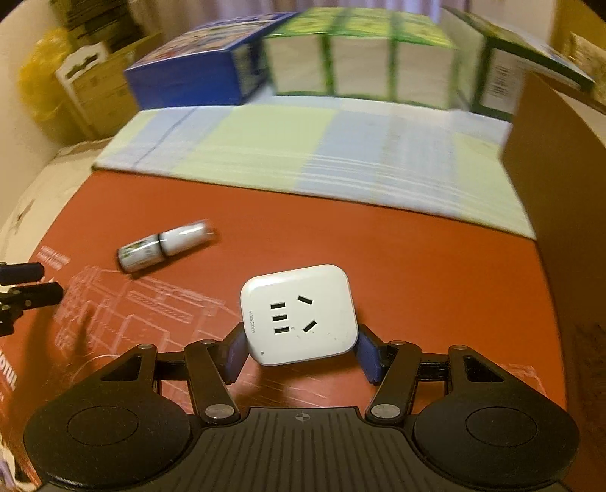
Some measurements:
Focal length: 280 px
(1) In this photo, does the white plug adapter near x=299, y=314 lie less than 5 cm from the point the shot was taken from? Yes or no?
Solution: no
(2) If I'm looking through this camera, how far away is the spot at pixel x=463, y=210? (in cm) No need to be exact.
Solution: Somewhere near 22 cm.
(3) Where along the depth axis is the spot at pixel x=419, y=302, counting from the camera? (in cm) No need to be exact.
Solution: Close to 18 cm.
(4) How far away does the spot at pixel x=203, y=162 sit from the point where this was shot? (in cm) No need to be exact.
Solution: About 29 cm from the camera.
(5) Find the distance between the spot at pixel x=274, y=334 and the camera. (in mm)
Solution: About 121 mm.
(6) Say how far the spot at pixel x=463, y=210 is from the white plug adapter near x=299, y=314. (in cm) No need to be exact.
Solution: I get 18 cm.
